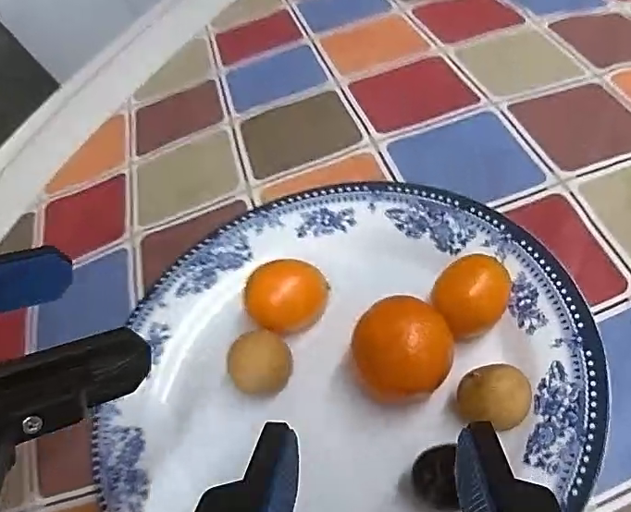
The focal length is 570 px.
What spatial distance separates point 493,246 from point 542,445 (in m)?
0.093

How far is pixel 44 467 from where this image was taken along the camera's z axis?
24.7 centimetres

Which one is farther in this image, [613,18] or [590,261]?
[613,18]

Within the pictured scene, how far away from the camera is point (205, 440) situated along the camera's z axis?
0.754 ft

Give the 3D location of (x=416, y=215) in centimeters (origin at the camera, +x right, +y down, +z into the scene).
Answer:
(4.8, -1.9, 26.7)

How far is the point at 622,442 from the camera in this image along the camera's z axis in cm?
18.5

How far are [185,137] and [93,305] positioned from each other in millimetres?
137

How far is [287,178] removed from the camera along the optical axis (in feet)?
1.061

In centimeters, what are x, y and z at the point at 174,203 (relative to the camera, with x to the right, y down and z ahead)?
(-8.6, -3.2, 33.8)

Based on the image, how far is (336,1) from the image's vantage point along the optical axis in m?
0.456

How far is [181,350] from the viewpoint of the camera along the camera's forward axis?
0.260m

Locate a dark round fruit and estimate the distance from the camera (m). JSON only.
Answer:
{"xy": [436, 479], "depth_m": 0.177}

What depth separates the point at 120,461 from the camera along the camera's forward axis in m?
0.226

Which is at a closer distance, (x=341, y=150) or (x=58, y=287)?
(x=58, y=287)

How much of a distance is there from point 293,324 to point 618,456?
143mm

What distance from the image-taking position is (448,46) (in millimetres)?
371

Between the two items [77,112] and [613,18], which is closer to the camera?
[613,18]

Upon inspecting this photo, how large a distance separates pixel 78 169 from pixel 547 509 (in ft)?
1.294
